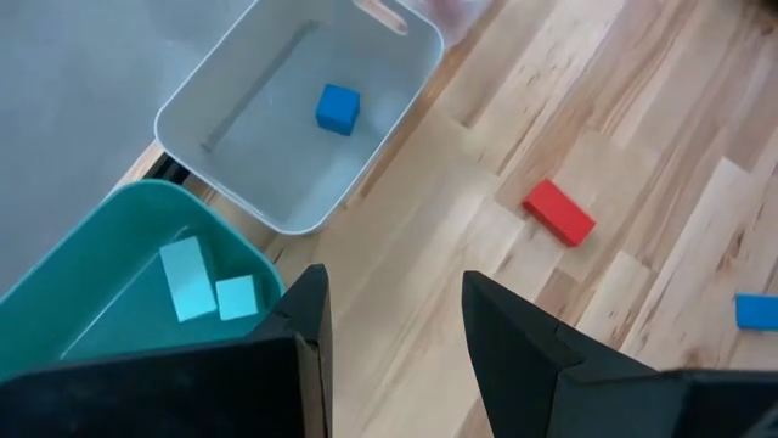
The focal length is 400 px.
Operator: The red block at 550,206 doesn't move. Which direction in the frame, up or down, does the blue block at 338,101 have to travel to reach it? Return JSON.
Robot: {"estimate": "down"}
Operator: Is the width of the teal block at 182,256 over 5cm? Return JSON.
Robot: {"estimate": false}
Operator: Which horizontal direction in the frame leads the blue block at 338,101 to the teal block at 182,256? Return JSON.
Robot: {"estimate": "left"}
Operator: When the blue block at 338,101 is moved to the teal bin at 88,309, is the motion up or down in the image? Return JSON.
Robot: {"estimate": "down"}
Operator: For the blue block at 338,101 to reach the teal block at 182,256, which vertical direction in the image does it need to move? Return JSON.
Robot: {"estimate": "down"}
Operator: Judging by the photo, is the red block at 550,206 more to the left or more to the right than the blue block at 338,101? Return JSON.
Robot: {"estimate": "right"}
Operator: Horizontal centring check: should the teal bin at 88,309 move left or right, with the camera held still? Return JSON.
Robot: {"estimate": "right"}
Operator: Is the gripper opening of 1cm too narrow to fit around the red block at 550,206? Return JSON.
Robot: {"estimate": true}
